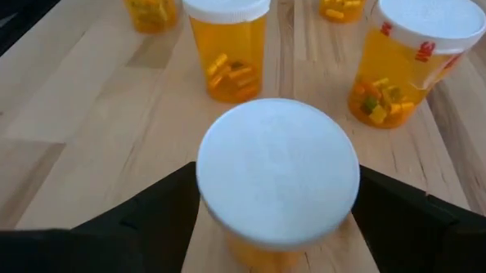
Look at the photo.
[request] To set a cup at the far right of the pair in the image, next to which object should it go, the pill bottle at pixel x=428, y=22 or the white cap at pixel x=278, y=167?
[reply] the pill bottle
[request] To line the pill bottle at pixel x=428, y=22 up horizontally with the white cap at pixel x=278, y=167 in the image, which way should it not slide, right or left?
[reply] right
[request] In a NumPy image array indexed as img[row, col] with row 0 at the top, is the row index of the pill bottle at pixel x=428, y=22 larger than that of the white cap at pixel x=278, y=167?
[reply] no
